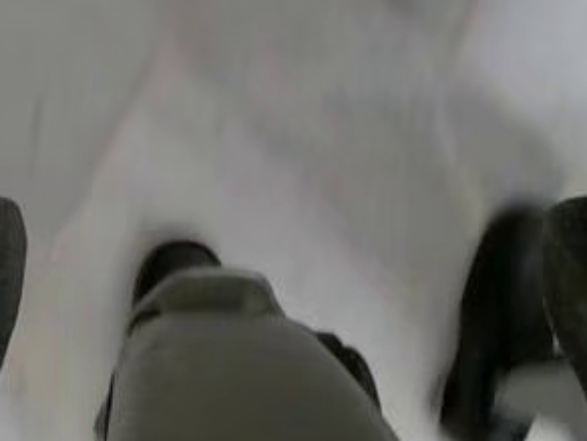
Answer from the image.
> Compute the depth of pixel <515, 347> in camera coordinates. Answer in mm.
It's roughly 620 mm from the lens.
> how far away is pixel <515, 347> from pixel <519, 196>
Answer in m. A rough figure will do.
Close to 0.11 m.
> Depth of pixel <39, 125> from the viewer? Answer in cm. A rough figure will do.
Maybe 59 cm.
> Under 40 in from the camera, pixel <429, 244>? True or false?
True
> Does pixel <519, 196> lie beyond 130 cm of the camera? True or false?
False
